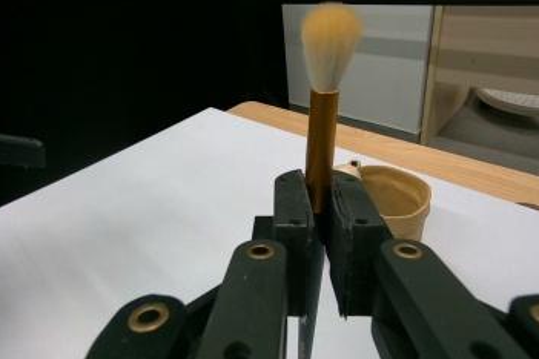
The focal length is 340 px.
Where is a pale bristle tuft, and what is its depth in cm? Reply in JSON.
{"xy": [330, 26], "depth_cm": 8.0}
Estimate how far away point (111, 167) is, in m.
0.52
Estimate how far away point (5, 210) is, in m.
0.45
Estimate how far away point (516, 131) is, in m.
1.60
